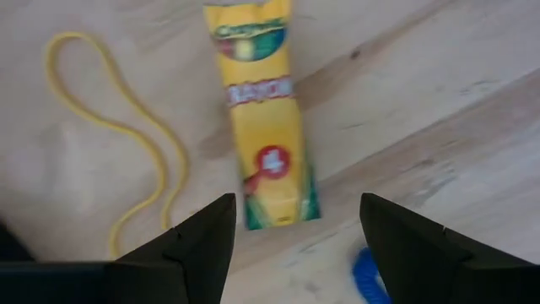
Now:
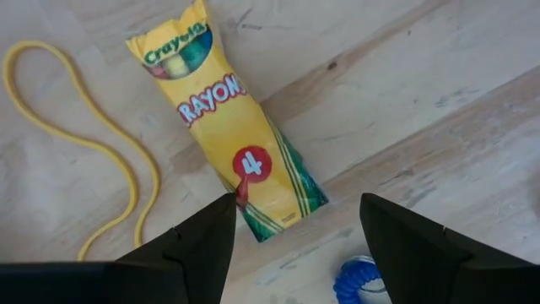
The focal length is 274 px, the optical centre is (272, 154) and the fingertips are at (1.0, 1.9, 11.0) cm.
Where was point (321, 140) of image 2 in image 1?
[343, 128]
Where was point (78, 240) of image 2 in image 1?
[110, 221]
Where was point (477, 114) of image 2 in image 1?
[501, 102]
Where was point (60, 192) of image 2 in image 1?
[93, 176]
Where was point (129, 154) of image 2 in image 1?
[158, 140]
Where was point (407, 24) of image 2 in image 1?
[431, 13]
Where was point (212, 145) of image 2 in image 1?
[244, 133]
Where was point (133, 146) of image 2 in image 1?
[162, 133]
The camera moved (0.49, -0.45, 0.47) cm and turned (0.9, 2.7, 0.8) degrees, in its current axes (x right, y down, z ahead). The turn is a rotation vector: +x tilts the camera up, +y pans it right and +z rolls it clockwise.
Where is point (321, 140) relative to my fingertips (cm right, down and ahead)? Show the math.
In image 1: (343, 128)
Lens distortion: small
With the camera's turn undone = (343, 128) rotated by (-0.9, -2.7, -0.8) degrees = (329, 132)
Shift in x = 329 - 321 = 8 px, too small to triangulate
Depth by eye: about 12.5 cm
Right of the camera = (x - centre x) * depth / focal length = (321 - 272) * 12.5 / 274 = 2.2 cm
Down from the camera = (y - centre y) * depth / focal length = (140 - 154) * 12.5 / 274 = -0.6 cm
Offset = (right, down, depth) - fingertips = (2.2, -0.6, 12.5) - (1.0, 1.9, 11.0) = (1.2, -2.5, 1.5) cm
If I closed now, would that point be between the fingertips? no
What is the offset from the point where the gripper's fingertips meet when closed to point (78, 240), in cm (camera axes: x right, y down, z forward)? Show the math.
In image 1: (110, 221)
Lens distortion: small, but there's too little parallax to triangulate reliably
Depth by eye: about 15.0 cm
Right of the camera = (x - centre x) * depth / focal length = (78 - 272) * 15.0 / 274 = -10.6 cm
Down from the camera = (y - centre y) * depth / focal length = (240 - 154) * 15.0 / 274 = 4.7 cm
Offset = (right, down, depth) - fingertips = (-10.6, 4.7, 15.0) - (1.0, 1.9, 11.0) = (-11.6, 2.8, 4.0) cm
If I closed now, would that point be between the fingertips? no
